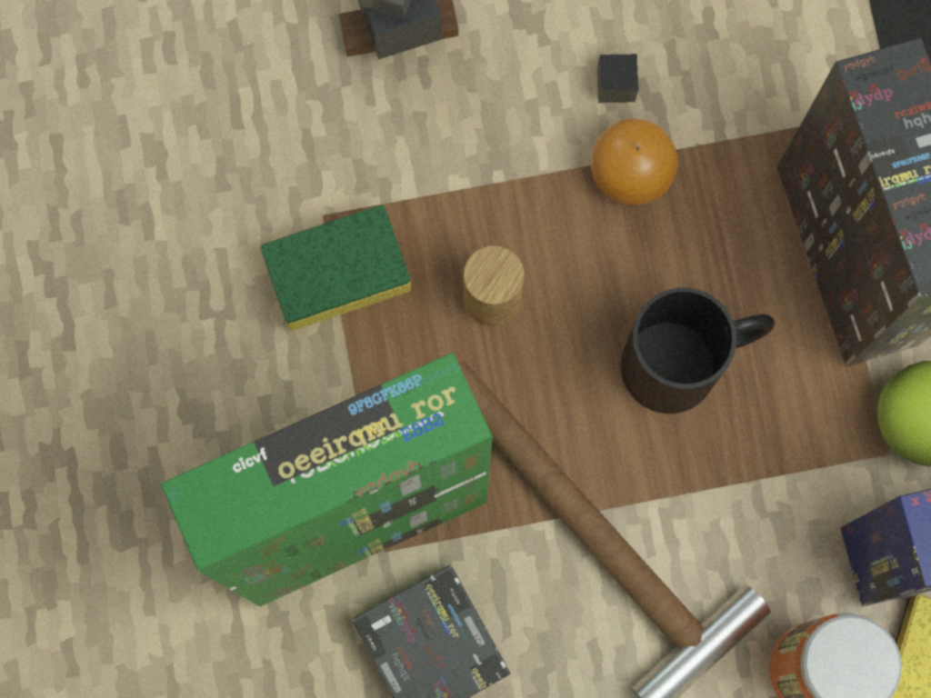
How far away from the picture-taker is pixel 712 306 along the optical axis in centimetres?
124.0

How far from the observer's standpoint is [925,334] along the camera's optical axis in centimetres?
127.8

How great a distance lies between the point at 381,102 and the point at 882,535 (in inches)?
19.55

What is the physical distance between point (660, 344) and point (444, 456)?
0.364 metres

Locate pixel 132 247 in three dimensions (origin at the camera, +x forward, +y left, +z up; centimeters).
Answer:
(134.3, 25.0, 7.6)

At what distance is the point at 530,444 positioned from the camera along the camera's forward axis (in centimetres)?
128.6

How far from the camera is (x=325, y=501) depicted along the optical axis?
0.993 meters

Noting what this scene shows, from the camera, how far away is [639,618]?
4.216ft

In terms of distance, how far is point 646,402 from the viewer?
129.6cm

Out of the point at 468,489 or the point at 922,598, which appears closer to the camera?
the point at 468,489

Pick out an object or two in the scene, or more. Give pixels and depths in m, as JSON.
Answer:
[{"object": "sponge", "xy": [336, 267], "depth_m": 1.305}, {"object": "hammer", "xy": [624, 561], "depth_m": 1.267}]

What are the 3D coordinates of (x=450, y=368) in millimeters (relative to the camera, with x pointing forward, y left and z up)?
(1009, 8, -11)

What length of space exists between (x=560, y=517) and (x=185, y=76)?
1.455ft

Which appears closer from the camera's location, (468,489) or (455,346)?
(468,489)

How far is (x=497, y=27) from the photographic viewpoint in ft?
4.523

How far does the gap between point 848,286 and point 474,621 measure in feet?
1.157

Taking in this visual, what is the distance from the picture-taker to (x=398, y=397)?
3.298 feet

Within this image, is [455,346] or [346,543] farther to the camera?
[455,346]
